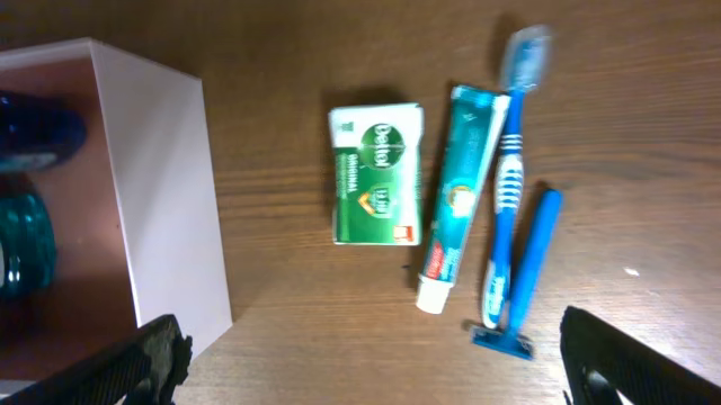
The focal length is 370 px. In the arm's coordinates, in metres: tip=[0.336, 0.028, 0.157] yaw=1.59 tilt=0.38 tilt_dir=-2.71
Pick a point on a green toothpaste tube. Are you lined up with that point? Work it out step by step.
Green toothpaste tube: at (479, 110)
Spot straight below the gripper: (392, 238)
Offset right in the picture ≈ 0.053 m
Offset up in the picture ≈ 0.081 m
Picture right, in the arm's axes = (cos(yaw), sin(yaw)) = (cos(1.59), sin(1.59)) = (-0.019, 1.000)
Picture up, in the arm's axes = (-sin(yaw), cos(yaw)) = (-1.000, -0.019)
Move = offset right * picture right + offset up * picture up = 0.053 * (-0.019, 1.000) + 0.081 * (-1.000, -0.019) = (-0.082, 0.051) m
Target = tip + move = (0.336, 0.028) + (-0.082, 0.051) = (0.254, 0.079) m
Distance to move = sqrt((-0.082)^2 + 0.051^2) = 0.097 m
Lined up (within 0.02 m)? 0.097 >= 0.02, so no
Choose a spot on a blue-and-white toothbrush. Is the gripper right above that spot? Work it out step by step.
Blue-and-white toothbrush: at (526, 51)
Spot straight below the gripper: (392, 238)
Offset right in the picture ≈ 0.076 m
Offset up in the picture ≈ 0.113 m
Picture right, in the arm's axes = (cos(yaw), sin(yaw)) = (cos(1.59), sin(1.59)) = (-0.019, 1.000)
Picture up, in the arm's axes = (-sin(yaw), cos(yaw)) = (-1.000, -0.019)
Move = offset right * picture right + offset up * picture up = 0.076 * (-0.019, 1.000) + 0.113 * (-1.000, -0.019) = (-0.114, 0.074) m
Target = tip + move = (0.336, 0.028) + (-0.114, 0.074) = (0.222, 0.102) m
Distance to move = sqrt((-0.114)^2 + 0.074^2) = 0.136 m
Lined up (within 0.02 m)? 0.136 >= 0.02, so no
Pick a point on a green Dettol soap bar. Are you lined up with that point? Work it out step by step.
Green Dettol soap bar: at (376, 131)
Spot straight below the gripper: (392, 238)
Offset right in the picture ≈ -0.011 m
Offset up in the picture ≈ 0.067 m
Picture right, in the arm's axes = (cos(yaw), sin(yaw)) = (cos(1.59), sin(1.59)) = (-0.019, 1.000)
Picture up, in the arm's axes = (-sin(yaw), cos(yaw)) = (-1.000, -0.019)
Move = offset right * picture right + offset up * picture up = -0.011 * (-0.019, 1.000) + 0.067 * (-1.000, -0.019) = (-0.067, -0.012) m
Target = tip + move = (0.336, 0.028) + (-0.067, -0.012) = (0.269, 0.016) m
Distance to move = sqrt((-0.067)^2 + (-0.012)^2) = 0.068 m
Lined up (within 0.02 m)? 0.068 >= 0.02, so no
